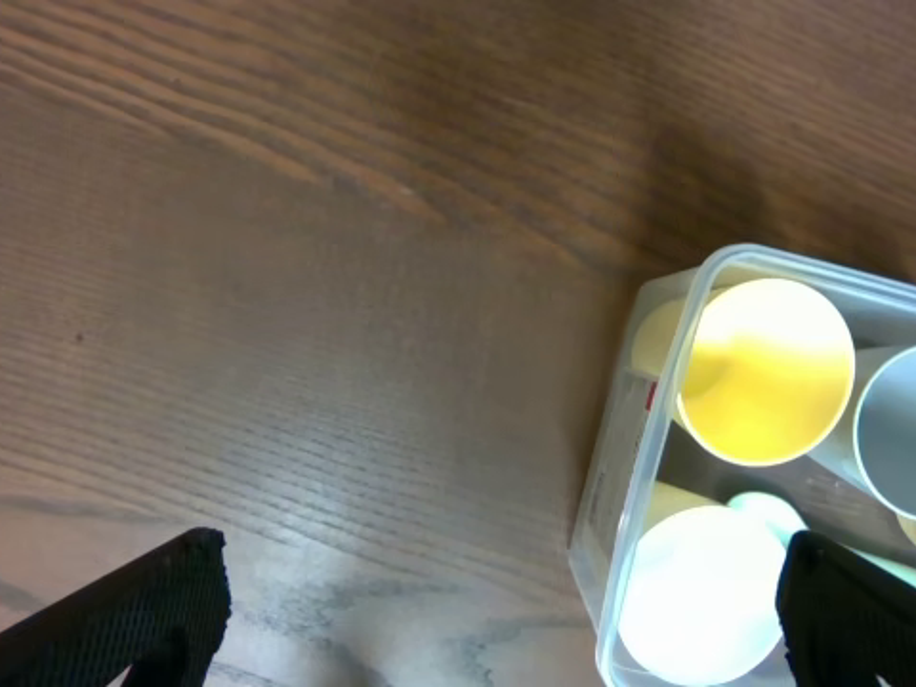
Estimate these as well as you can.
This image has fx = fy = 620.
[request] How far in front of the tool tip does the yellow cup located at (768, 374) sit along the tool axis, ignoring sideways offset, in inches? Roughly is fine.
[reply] 7
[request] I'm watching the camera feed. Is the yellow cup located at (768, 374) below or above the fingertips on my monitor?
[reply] Above
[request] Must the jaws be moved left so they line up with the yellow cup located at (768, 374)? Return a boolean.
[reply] False
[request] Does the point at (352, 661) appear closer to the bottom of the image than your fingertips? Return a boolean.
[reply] True
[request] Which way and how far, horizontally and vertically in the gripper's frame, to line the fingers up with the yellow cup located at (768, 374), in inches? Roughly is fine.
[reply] right: 5 / down: 3
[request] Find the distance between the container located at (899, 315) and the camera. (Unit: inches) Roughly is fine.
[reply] 10
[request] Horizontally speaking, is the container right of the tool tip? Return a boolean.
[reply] True
